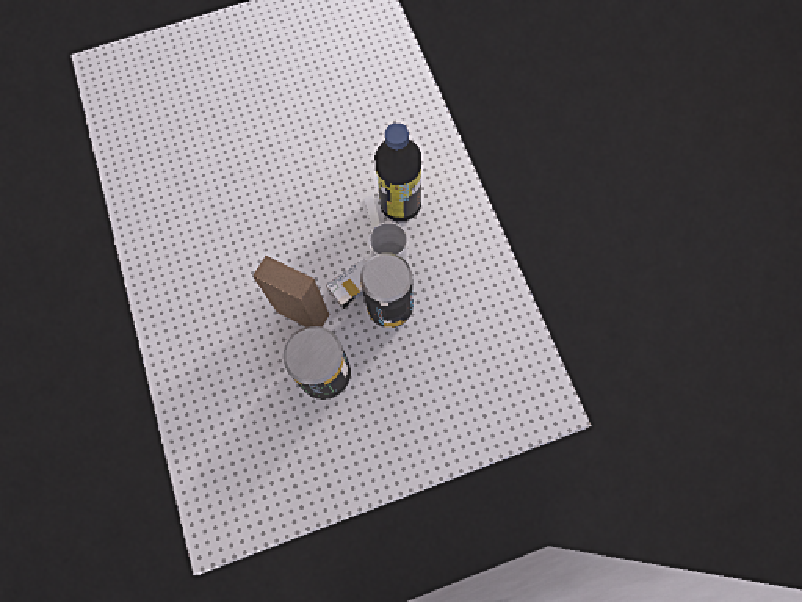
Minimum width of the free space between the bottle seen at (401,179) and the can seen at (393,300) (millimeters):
101
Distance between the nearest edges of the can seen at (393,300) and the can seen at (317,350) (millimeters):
62
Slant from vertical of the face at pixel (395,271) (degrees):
90
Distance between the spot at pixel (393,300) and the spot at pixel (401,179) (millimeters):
165
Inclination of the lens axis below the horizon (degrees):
71
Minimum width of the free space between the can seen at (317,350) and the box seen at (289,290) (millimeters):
21
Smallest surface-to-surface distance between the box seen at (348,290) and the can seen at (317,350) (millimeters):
58
